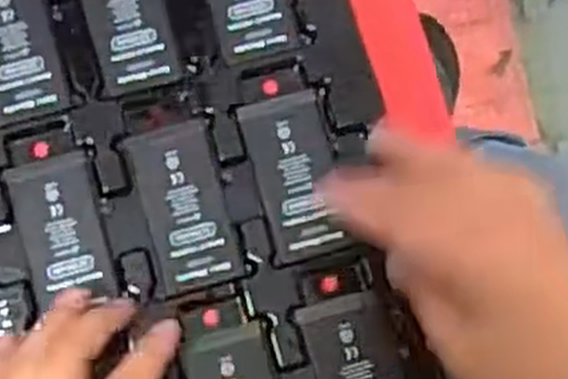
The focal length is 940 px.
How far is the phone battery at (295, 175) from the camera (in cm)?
48.2
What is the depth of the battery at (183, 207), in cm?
48.1
